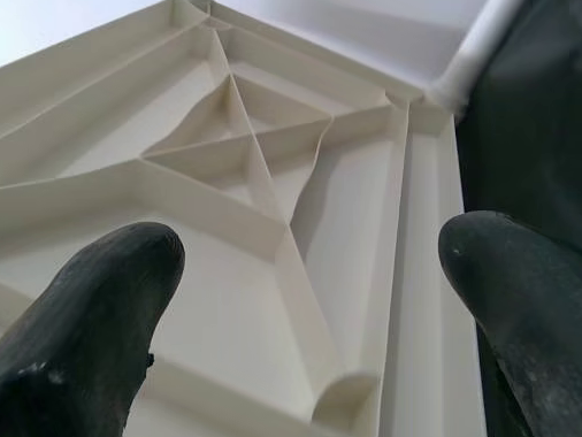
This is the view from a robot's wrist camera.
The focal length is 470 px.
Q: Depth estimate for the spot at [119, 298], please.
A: From the viewpoint of this photo, the spot at [119, 298] is 73 mm away.
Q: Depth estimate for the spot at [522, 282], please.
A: From the viewpoint of this photo, the spot at [522, 282] is 77 mm away.
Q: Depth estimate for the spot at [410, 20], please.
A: From the viewpoint of this photo, the spot at [410, 20] is 535 mm away.
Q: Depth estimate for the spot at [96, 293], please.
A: From the viewpoint of this photo, the spot at [96, 293] is 69 mm away.
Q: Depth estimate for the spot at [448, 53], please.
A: From the viewpoint of this photo, the spot at [448, 53] is 540 mm away.
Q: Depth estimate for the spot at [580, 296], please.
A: From the viewpoint of this photo, the spot at [580, 296] is 69 mm away.
